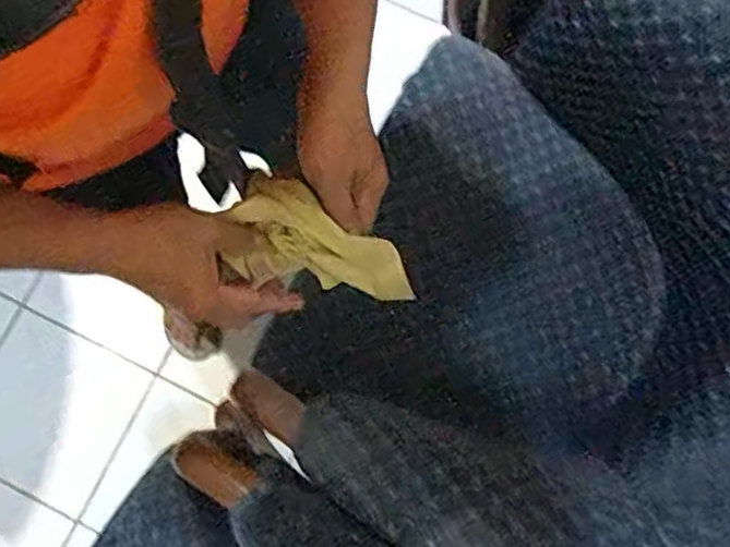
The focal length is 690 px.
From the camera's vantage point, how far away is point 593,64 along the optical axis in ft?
2.716

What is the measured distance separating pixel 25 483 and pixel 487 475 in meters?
0.993

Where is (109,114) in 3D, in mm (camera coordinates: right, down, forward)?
(-153, -95, 406)

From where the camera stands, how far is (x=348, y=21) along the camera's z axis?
472 mm

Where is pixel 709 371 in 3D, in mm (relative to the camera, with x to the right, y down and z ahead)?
(386, 110, 797)

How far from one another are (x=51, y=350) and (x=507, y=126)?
3.105ft

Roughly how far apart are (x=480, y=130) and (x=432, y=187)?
11.6 centimetres

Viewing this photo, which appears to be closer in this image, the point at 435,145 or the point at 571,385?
the point at 571,385

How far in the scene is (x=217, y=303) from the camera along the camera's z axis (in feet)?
1.633

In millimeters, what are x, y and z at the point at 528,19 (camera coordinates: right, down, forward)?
(199, -311, 856)

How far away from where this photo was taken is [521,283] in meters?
0.939

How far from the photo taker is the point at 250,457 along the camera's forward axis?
26.20 inches

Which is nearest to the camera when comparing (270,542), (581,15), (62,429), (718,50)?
(270,542)

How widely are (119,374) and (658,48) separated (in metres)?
1.061

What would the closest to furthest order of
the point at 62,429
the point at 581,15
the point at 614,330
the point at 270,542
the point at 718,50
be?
1. the point at 270,542
2. the point at 718,50
3. the point at 581,15
4. the point at 614,330
5. the point at 62,429

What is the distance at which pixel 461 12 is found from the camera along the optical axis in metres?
1.059

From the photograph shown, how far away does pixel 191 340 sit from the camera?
4.333 ft

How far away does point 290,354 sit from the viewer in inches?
27.43

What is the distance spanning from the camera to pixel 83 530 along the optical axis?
124.5 centimetres

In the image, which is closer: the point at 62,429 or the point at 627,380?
the point at 627,380

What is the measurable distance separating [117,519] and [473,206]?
626mm

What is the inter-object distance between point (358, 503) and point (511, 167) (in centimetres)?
54.7

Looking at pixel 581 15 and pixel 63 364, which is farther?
pixel 63 364
